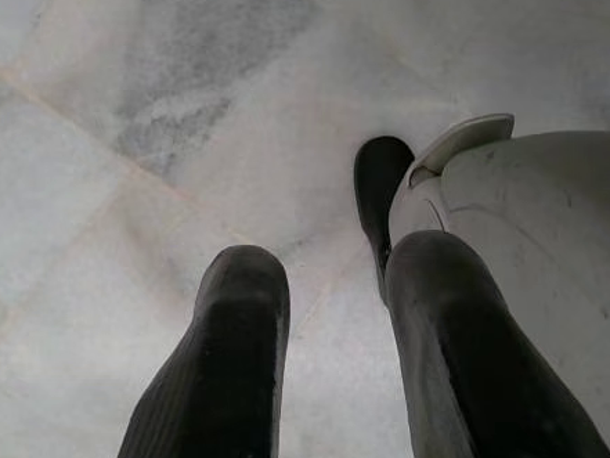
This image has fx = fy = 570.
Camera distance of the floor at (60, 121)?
61.9 centimeters
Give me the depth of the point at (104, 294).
64.7 centimeters
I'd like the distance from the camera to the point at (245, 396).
6.2 centimeters
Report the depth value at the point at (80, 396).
66.5 centimeters
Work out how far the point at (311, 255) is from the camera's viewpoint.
63.5 centimeters
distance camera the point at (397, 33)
59.9 centimeters
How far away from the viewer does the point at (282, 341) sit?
8.0 centimeters
